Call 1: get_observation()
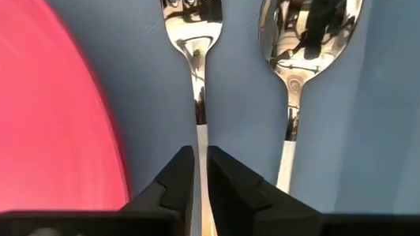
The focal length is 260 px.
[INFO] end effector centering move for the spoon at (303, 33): 3.6 centimeters to the right; 5.0 centimeters up
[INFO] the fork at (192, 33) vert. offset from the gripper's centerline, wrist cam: 4.9 centimeters up
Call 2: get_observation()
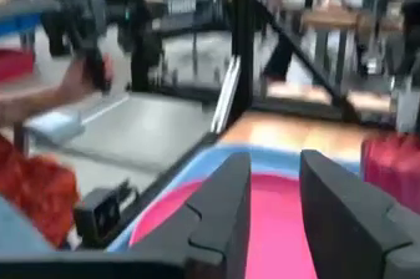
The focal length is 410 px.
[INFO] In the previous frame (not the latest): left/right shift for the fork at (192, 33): 0.4 centimeters to the left
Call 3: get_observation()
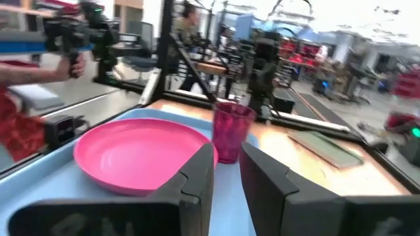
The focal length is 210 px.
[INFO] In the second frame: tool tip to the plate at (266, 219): 39.3 centimeters
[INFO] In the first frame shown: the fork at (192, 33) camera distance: 10.6 centimeters
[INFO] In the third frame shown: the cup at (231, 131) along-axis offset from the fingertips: 29.7 centimeters
